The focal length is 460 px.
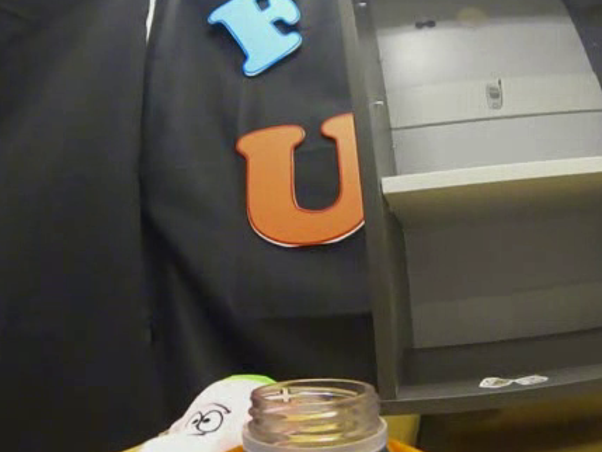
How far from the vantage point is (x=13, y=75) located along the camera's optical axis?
2.555 feet

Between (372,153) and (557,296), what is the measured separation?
37.1 centimetres

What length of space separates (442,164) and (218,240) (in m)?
0.52

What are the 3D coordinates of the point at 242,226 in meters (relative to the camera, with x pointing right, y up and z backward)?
(-0.124, -0.001, -0.937)

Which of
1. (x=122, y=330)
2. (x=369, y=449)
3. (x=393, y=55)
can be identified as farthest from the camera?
(x=122, y=330)

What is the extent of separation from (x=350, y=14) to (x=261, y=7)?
0.81m

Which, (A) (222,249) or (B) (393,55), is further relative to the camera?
(A) (222,249)

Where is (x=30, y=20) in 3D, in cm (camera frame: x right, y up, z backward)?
(-63.5, 54.7, -80.1)

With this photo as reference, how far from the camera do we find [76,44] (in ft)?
3.00

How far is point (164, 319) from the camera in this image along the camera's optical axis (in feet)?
3.20

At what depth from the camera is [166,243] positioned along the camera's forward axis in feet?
3.24

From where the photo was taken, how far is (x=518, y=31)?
0.61 meters

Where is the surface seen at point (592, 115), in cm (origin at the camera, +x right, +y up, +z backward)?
(43.2, 19.3, -55.0)

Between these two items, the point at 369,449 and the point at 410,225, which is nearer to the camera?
the point at 369,449

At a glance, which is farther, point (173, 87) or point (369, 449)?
point (173, 87)

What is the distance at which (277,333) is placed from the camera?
0.87m

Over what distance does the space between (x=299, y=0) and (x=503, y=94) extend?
0.70 m

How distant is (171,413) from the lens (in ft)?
3.12

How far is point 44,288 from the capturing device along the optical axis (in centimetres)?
78.8

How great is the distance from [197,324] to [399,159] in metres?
0.61

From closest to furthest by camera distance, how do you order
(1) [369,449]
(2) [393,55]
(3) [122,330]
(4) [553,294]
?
(1) [369,449] < (4) [553,294] < (2) [393,55] < (3) [122,330]

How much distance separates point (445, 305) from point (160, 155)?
77.6cm

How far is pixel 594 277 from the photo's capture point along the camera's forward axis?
0.51 m
